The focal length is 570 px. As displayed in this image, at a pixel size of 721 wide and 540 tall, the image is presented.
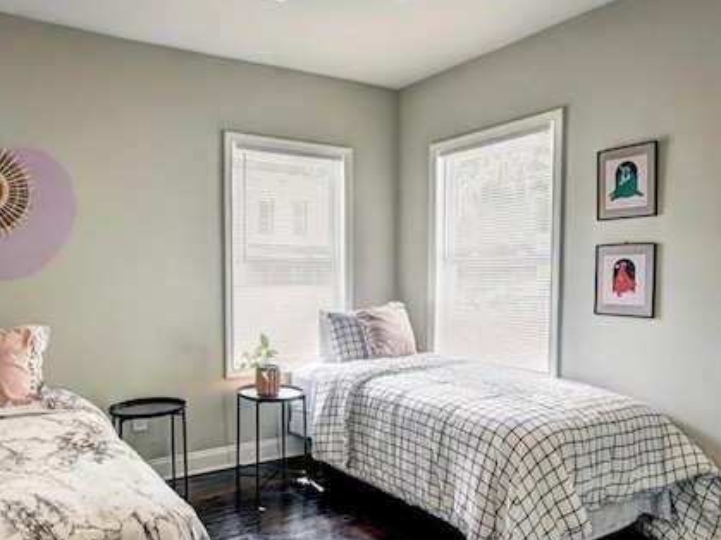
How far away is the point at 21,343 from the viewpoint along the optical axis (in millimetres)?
2647

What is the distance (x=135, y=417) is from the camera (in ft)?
9.83

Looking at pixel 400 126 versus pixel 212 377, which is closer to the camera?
pixel 212 377

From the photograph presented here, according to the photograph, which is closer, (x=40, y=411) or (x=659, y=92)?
(x=40, y=411)

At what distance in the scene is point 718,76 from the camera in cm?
293

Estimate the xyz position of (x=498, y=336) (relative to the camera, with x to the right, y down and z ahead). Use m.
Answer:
(0.90, 0.45, 3.96)

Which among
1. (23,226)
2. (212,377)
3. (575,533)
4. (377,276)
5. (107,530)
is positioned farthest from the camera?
(377,276)

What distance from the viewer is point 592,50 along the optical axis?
3.42 meters

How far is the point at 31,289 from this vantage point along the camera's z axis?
3048mm

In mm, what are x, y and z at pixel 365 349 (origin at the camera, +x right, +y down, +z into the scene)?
(24, 544, 3866)

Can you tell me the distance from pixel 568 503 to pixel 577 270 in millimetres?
1522

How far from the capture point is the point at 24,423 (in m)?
2.23

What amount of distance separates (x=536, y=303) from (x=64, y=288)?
9.42 ft

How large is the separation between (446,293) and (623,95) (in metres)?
1.71

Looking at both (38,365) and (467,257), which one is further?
(467,257)

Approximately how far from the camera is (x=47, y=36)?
10.3ft

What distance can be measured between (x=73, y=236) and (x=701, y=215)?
3302 mm

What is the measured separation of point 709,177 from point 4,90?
3.65 metres

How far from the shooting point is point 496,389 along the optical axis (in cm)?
306

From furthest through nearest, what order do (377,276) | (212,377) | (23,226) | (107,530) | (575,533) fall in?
(377,276)
(212,377)
(23,226)
(575,533)
(107,530)

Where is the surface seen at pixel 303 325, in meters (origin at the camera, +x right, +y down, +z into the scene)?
(-0.43, 0.41, 4.17)

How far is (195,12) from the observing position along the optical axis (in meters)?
3.14

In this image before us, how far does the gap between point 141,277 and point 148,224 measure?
1.12ft
